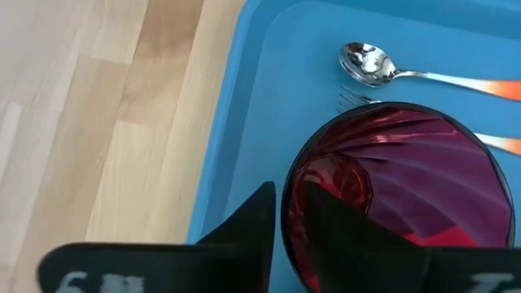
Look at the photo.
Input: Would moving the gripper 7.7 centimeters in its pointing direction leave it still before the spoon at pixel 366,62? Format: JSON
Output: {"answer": true}
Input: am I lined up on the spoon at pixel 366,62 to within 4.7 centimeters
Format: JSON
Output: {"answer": false}
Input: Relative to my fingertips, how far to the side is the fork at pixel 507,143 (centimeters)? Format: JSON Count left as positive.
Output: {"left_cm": -19.9}
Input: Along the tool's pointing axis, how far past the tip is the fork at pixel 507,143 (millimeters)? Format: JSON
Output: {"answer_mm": 116}
